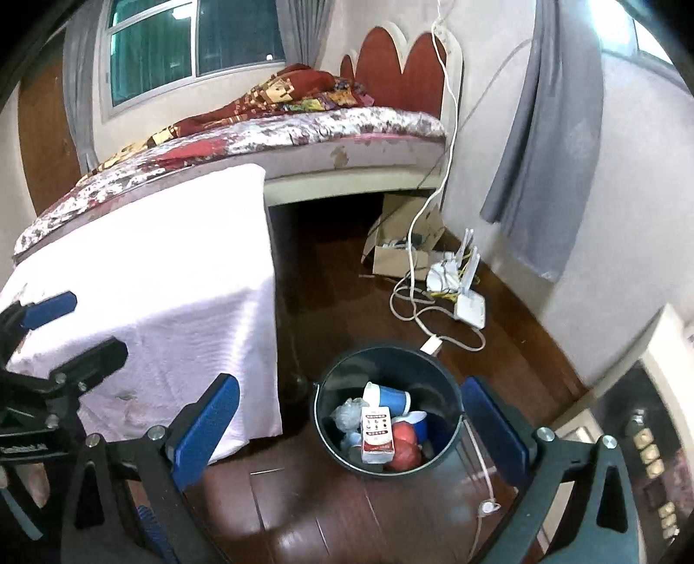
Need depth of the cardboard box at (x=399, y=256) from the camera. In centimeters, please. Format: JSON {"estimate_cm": 93.0}
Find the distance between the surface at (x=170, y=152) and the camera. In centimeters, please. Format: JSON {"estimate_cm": 61.2}
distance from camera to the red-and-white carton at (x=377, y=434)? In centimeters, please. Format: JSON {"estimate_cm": 41.4}
